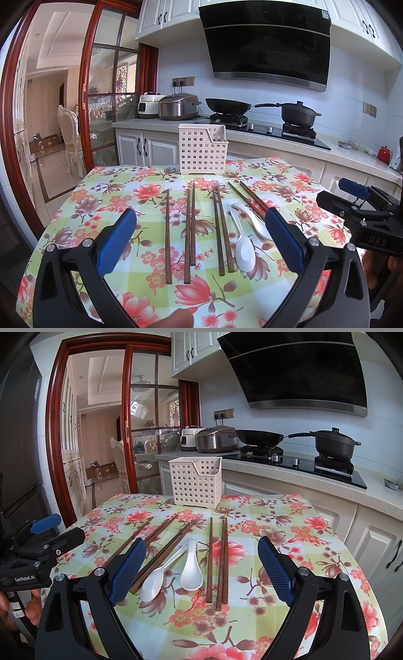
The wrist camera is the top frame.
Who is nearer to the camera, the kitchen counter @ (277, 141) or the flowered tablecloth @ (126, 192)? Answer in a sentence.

For the kitchen counter @ (277, 141) versus the flowered tablecloth @ (126, 192), closer to the camera is the flowered tablecloth.

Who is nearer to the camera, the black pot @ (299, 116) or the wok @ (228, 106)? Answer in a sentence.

For the black pot @ (299, 116) versus the wok @ (228, 106), closer to the camera is the black pot.

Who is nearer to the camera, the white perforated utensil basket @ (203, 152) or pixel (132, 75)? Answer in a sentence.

For the white perforated utensil basket @ (203, 152) versus pixel (132, 75), closer to the camera is the white perforated utensil basket @ (203, 152).

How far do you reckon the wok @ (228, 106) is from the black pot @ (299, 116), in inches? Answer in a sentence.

As the crow flies, the wok @ (228, 106) to the black pot @ (299, 116) is 16.5 inches.

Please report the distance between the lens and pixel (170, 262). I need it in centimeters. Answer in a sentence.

From the viewpoint of this photo, pixel (170, 262) is 19.7 centimeters away.

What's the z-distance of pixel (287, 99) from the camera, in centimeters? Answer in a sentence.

Along the camera's viewing axis, pixel (287, 99) is 99.0 centimeters out.

